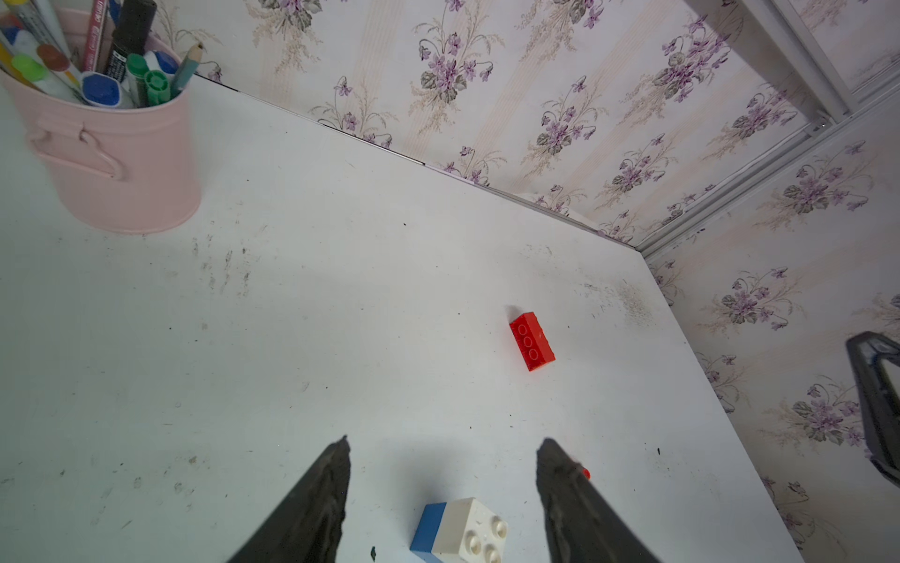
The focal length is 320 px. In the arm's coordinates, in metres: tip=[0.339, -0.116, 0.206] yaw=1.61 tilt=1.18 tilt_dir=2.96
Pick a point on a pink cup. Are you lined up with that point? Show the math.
Pink cup: pixel (117, 157)
Going straight down, the gripper lands at: (318, 505)
Error right in the image ≈ -0.190 m
Error up in the image ≈ 0.175 m
Image right, in the arm's axes = (cos(yaw), sin(yaw)) = (cos(1.61), sin(1.61)) = (-0.039, 0.999)
Image up, in the arm's axes = (-sin(yaw), cos(yaw)) = (-0.999, -0.039)
Move = error right · image right + error up · image up = -0.190 · (-0.039, 0.999) + 0.175 · (-0.999, -0.039) = (-0.167, -0.197) m
Target = tip + move = (0.339, -0.116) + (-0.167, -0.197) = (0.172, -0.313) m
Distance to move = √((-0.167)² + (-0.197)²) = 0.258 m
Lined up (within 0.02 m)? 0.258 ≥ 0.02, so no
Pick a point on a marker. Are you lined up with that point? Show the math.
Marker: pixel (101, 88)
Going straight down, the gripper lands at: (318, 505)
Error right in the image ≈ -0.192 m
Error up in the image ≈ 0.181 m
Image right, in the arm's axes = (cos(yaw), sin(yaw)) = (cos(1.61), sin(1.61)) = (-0.039, 0.999)
Image up, in the arm's axes = (-sin(yaw), cos(yaw)) = (-0.999, -0.039)
Move = error right · image right + error up · image up = -0.192 · (-0.039, 0.999) + 0.181 · (-0.999, -0.039) = (-0.173, -0.199) m
Target = tip + move = (0.339, -0.116) + (-0.173, -0.199) = (0.166, -0.315) m
Distance to move = √((-0.173)² + (-0.199)²) = 0.264 m
Lined up (within 0.02 m)? 0.264 ≥ 0.02, so no
